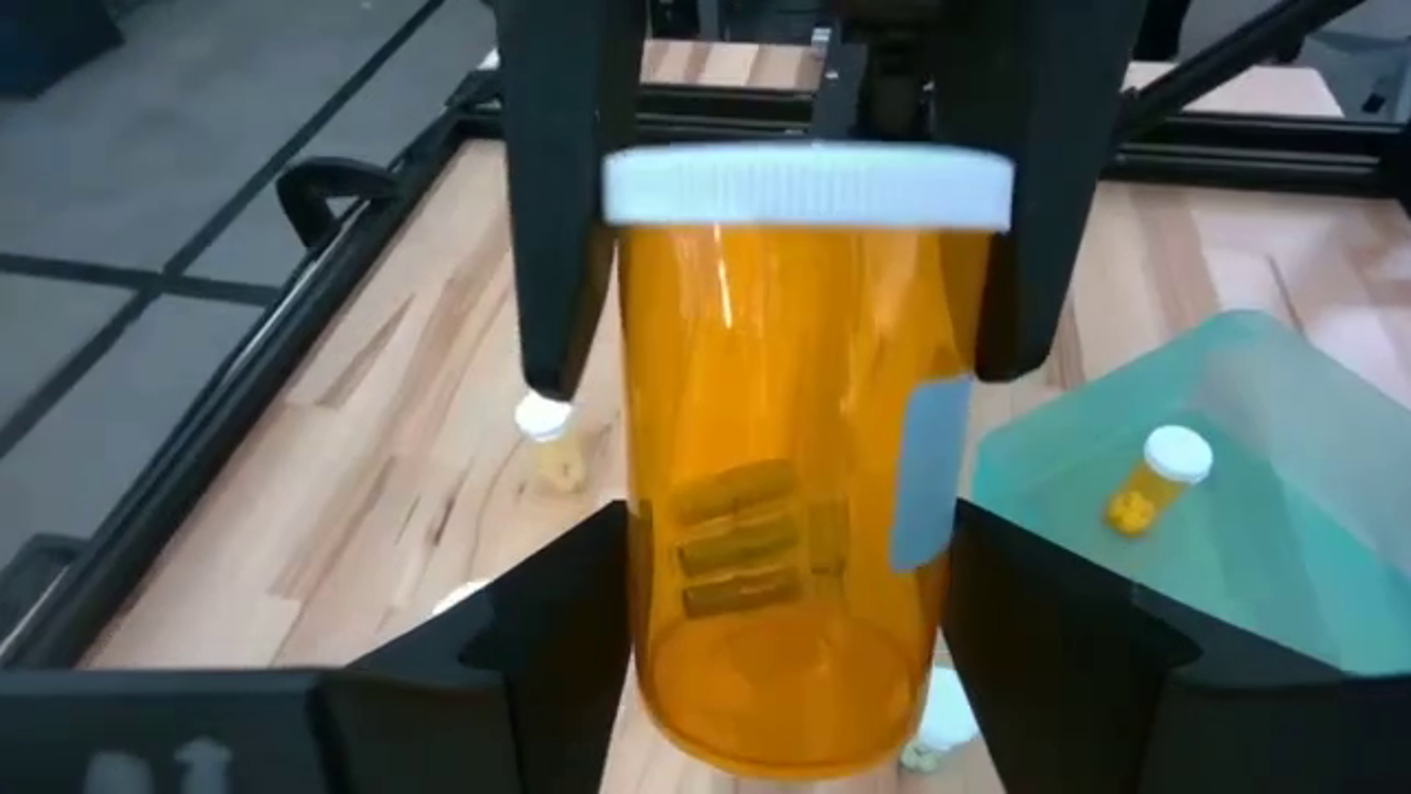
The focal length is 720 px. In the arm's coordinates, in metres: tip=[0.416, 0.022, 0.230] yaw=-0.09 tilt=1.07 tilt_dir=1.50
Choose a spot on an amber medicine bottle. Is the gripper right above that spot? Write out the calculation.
Amber medicine bottle: pixel (783, 486)
Spot straight below the gripper: (778, 528)
Error right in the picture: about -0.002 m
Error up in the picture: about -0.015 m (as if seen from straight overhead; perspective puts the point's pixel above the landing spot)
Picture right, in the arm's axes = (cos(yaw), sin(yaw)) = (cos(-0.09), sin(-0.09)) = (0.996, -0.090)
Picture up, in the arm's axes = (-sin(yaw), cos(yaw)) = (0.090, 0.996)
Move = error right * picture right + error up * picture up = -0.002 * (0.996, -0.090) + (-0.015) * (0.090, 0.996) = (-0.003, -0.015) m
New position = tip + move = (0.416, 0.022) + (-0.003, -0.015) = (0.413, 0.007) m
Length of the move = sqrt((-0.003)^2 + (-0.015)^2) = 0.015 m
Lined up (within 0.02 m)? 0.015 < 0.02, so yes
